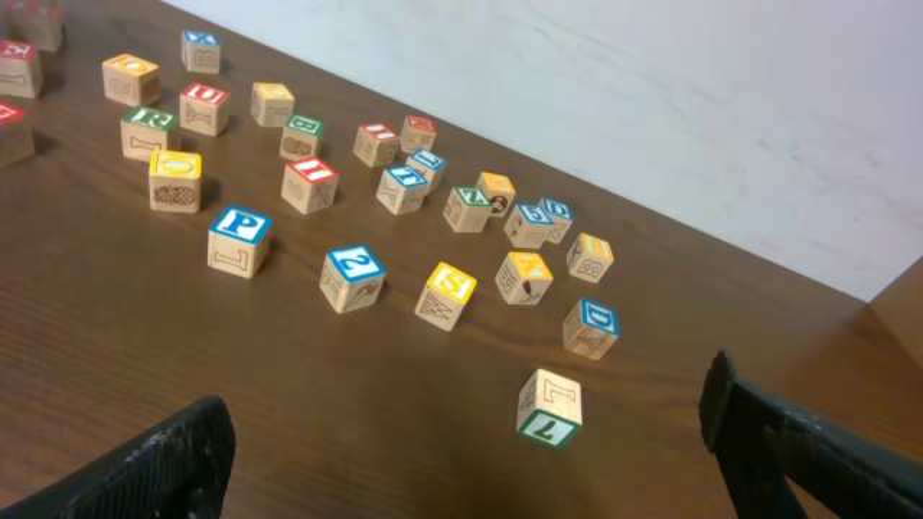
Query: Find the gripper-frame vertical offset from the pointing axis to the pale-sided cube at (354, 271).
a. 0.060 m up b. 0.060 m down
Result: b. 0.060 m down
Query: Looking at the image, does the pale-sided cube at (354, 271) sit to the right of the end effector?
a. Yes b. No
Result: b. No
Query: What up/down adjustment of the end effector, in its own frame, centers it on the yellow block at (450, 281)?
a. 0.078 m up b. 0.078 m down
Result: b. 0.078 m down
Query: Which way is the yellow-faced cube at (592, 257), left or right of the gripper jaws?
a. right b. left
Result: a. right
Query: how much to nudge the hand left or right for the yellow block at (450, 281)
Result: 0.006 m to the left.
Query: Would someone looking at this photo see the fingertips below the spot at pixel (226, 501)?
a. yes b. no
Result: b. no
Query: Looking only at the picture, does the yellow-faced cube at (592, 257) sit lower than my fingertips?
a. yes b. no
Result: b. no
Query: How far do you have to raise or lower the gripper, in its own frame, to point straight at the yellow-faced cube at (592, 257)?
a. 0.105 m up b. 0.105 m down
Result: b. 0.105 m down
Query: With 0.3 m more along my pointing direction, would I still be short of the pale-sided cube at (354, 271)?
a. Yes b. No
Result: b. No
